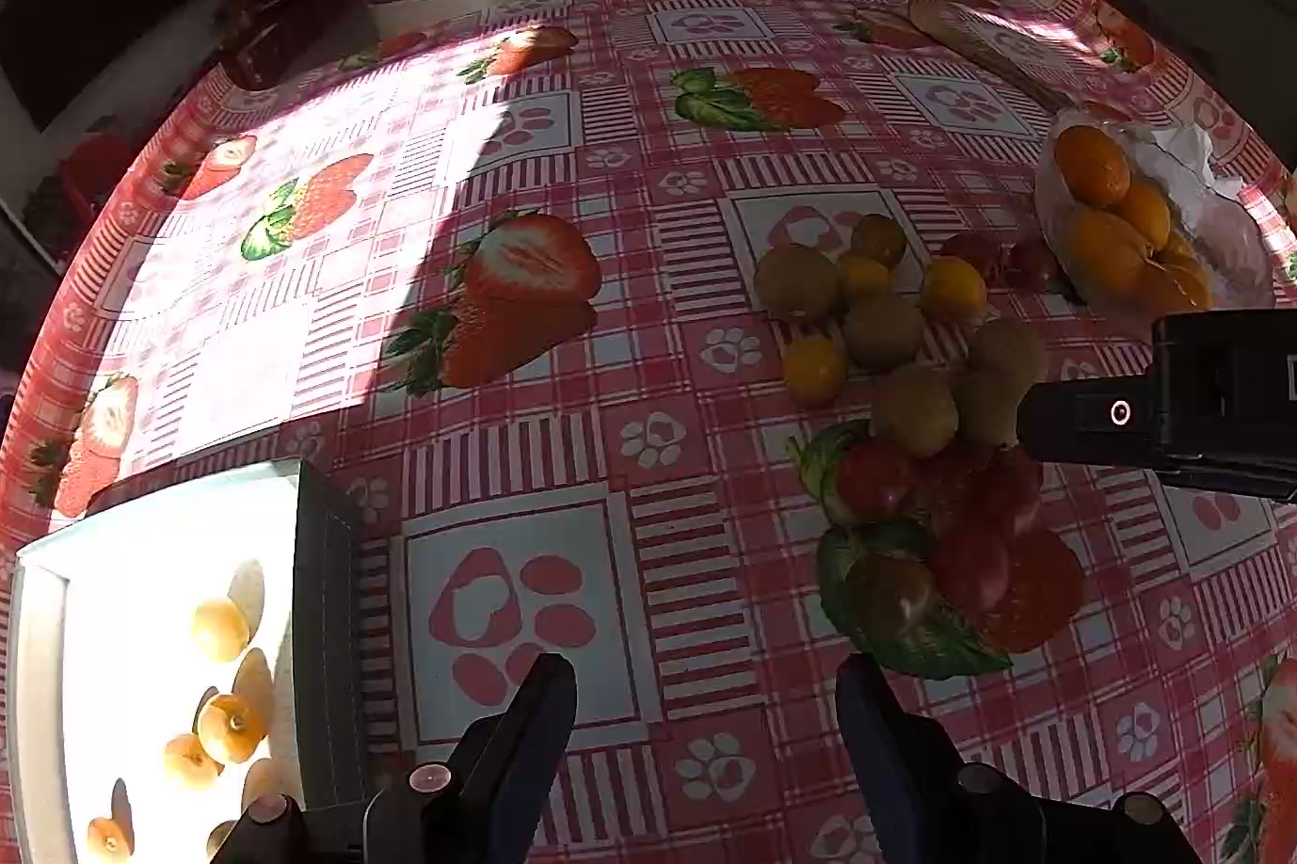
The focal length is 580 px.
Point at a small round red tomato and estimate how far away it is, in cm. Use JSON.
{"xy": [874, 473], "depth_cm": 14.7}
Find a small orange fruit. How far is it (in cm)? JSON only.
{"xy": [1088, 159], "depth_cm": 16.3}
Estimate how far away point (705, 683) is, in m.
0.14
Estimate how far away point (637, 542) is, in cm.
15.8
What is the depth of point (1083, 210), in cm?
16.9
